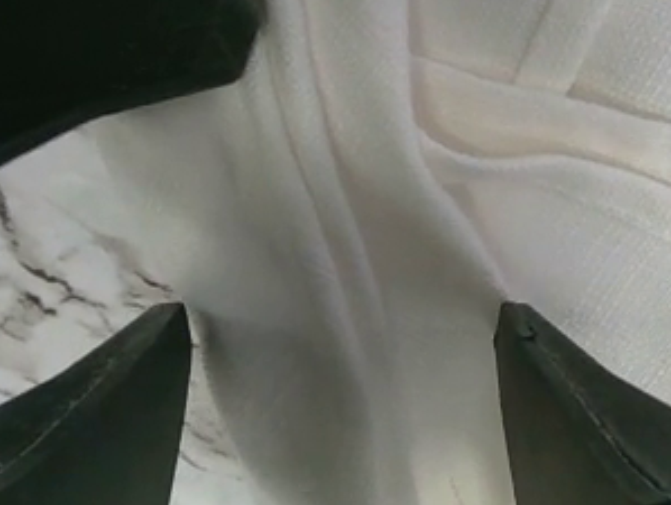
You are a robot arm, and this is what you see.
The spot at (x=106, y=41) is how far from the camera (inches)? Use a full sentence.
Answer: Relative to the camera, the spot at (x=106, y=41) sits at a depth of 4.2 inches.
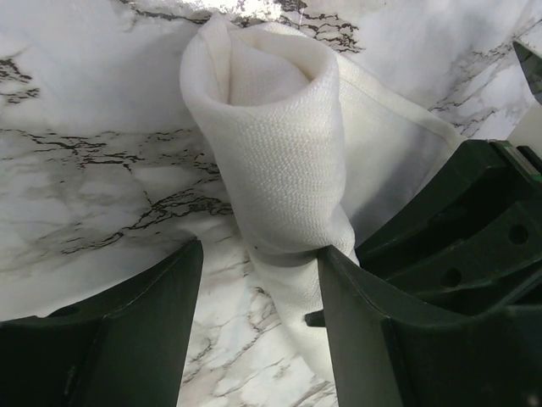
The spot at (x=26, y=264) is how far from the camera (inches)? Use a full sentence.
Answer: Relative to the camera, the spot at (x=26, y=264) sits at a depth of 4.5 inches.
